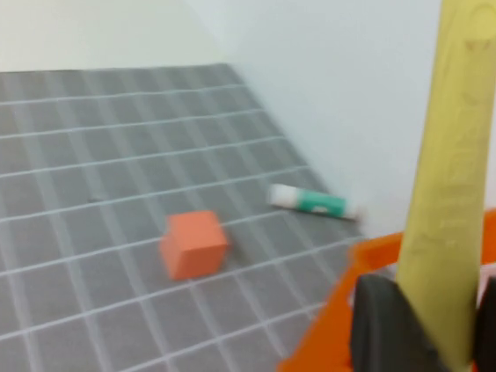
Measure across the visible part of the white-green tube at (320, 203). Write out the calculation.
True span: about 8.9 cm
Opposite edges: (269, 193), (358, 212)
Span in the image = sqrt((358 - 269)^2 + (212 - 193)^2) = 91 px
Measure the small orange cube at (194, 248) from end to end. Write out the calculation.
True span: about 5.1 cm
Opposite edges: (189, 213), (199, 276)
Span in the image = sqrt((199 - 189)^2 + (276 - 213)^2) = 64 px
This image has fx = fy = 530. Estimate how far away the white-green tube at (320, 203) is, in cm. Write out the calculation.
Distance from the camera = focal length * true span / span in the image = 530 * 8.9 / 91 = 51.8 cm
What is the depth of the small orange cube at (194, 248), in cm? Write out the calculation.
Distance from the camera = focal length * true span / span in the image = 530 * 5.1 / 64 = 42.2 cm
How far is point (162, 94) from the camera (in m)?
0.60
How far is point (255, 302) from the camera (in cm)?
41.9
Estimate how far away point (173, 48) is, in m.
0.70
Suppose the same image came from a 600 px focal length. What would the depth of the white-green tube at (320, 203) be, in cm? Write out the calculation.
Distance from the camera = focal length * true span / span in the image = 600 * 8.9 / 91 = 58.7 cm
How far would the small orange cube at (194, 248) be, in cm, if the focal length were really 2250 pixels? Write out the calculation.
Distance from the camera = focal length * true span / span in the image = 2250 * 5.1 / 64 = 179.3 cm
